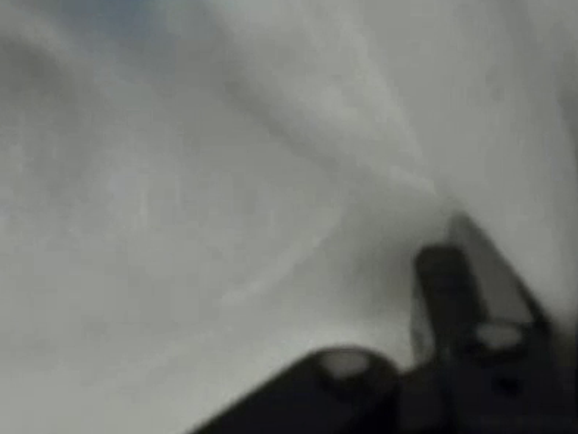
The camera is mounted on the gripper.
the spot at (509, 146) farther than the spot at (475, 387) by ... 4 cm.
the spot at (475, 387) ↔ the spot at (493, 252) distance ... 4 cm.
range to the spot at (294, 268) ... 18 cm.
